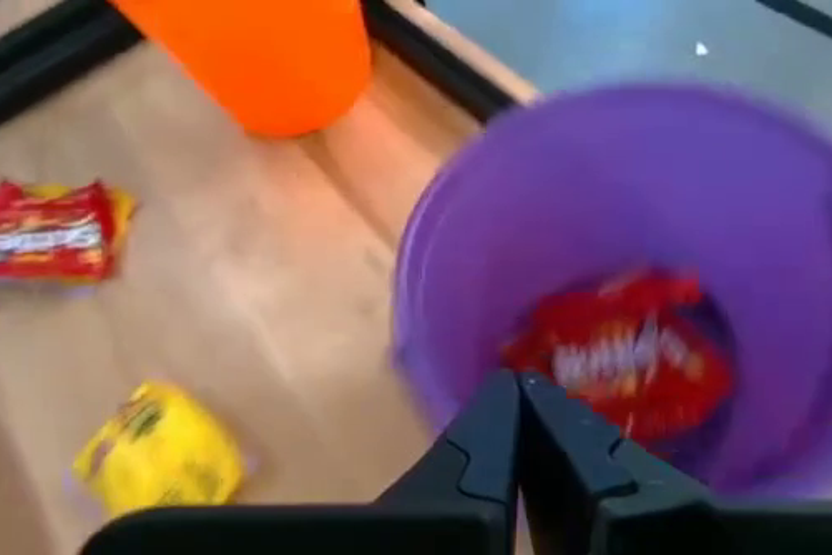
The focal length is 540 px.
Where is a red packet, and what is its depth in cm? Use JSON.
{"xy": [626, 359], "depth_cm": 22.9}
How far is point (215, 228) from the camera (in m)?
0.337
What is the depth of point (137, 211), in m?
0.353
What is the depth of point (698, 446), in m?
0.223
